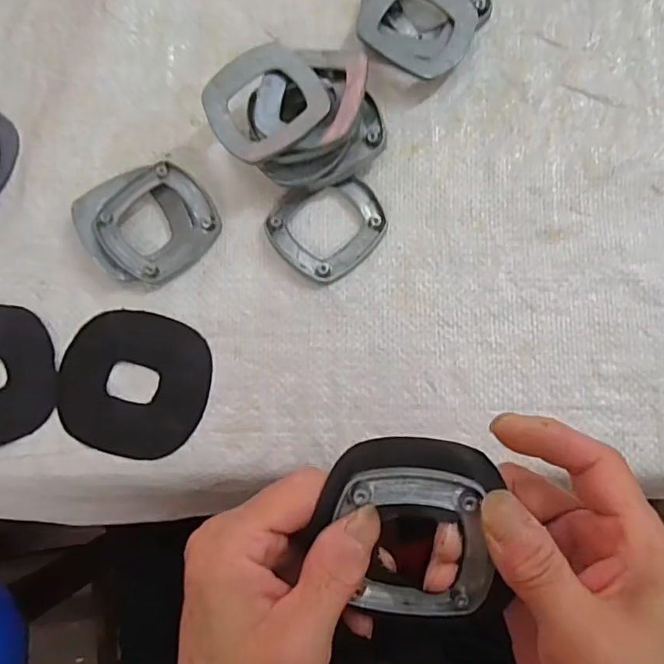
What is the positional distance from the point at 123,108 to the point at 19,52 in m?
0.080

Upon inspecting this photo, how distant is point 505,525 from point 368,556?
0.050 meters

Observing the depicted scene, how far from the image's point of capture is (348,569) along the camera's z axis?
184 millimetres

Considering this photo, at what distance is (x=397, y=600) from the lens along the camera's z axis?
0.670 feet

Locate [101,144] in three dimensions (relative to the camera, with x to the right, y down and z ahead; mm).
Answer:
(-134, -109, 331)

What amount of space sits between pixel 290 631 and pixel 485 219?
229 millimetres

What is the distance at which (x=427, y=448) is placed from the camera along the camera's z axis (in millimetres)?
202

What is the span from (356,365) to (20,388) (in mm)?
184

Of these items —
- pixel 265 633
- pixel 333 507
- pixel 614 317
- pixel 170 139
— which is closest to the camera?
pixel 265 633

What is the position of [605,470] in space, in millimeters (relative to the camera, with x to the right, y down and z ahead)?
(96, 48, 180)

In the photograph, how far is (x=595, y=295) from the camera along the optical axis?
287 millimetres

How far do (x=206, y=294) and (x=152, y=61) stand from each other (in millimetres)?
148

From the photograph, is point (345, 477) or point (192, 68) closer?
point (345, 477)

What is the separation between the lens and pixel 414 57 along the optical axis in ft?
1.008

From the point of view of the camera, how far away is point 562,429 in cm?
18.6

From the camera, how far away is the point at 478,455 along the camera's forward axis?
0.660 ft

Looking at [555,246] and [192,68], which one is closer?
[555,246]

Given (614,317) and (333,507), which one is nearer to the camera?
(333,507)

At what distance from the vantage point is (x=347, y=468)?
0.654 ft

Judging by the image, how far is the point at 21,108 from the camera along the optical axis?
344 millimetres

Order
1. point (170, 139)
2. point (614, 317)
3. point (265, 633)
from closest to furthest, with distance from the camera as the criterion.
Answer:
1. point (265, 633)
2. point (614, 317)
3. point (170, 139)

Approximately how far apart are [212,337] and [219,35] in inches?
7.34

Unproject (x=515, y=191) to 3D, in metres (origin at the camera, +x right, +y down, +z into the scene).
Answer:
(0.104, -0.079, 0.301)
